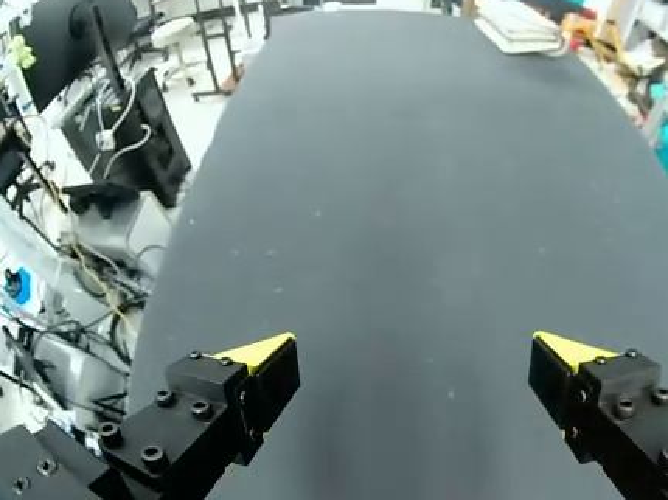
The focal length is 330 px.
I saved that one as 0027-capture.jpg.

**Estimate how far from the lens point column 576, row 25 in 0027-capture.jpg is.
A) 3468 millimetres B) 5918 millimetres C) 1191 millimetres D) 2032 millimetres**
D

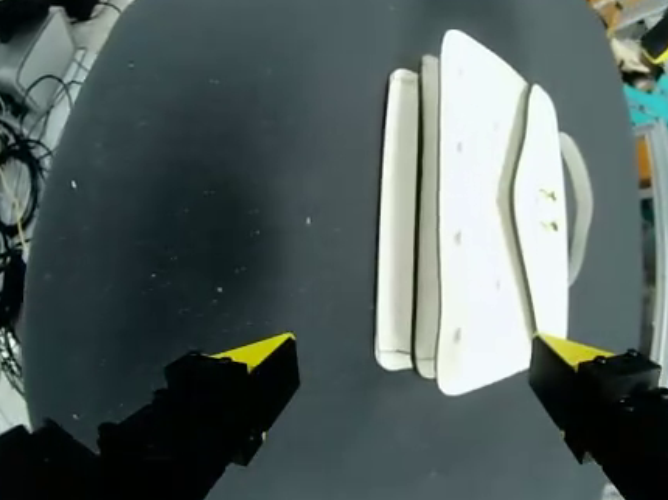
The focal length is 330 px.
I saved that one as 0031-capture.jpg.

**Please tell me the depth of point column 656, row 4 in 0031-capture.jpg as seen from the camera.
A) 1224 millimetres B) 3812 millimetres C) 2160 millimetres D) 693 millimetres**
A

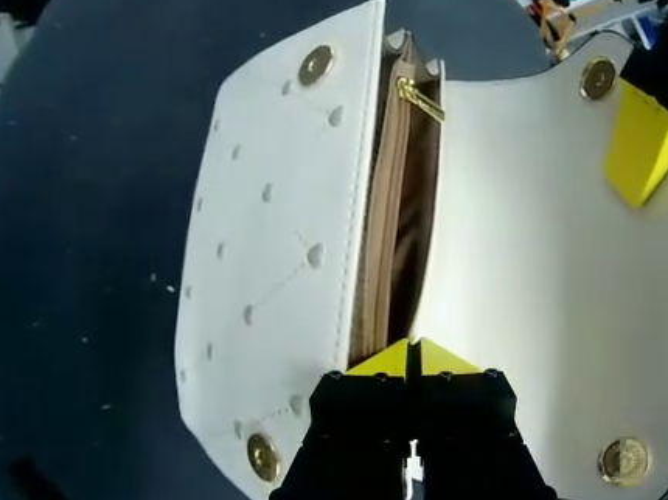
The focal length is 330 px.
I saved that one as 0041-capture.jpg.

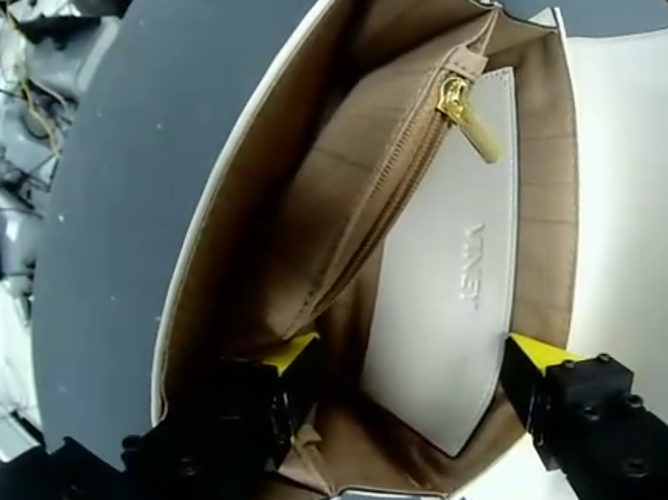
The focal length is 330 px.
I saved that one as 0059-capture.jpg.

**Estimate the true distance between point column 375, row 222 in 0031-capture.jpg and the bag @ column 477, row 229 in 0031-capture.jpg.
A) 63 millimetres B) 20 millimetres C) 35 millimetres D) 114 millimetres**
A

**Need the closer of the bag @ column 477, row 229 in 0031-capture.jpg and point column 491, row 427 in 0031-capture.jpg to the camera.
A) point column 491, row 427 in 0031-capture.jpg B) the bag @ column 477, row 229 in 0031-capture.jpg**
B

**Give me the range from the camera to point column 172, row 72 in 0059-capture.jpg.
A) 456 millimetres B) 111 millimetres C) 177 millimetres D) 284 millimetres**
C

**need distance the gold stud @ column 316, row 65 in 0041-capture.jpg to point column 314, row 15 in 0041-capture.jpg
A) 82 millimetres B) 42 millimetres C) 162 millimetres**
C

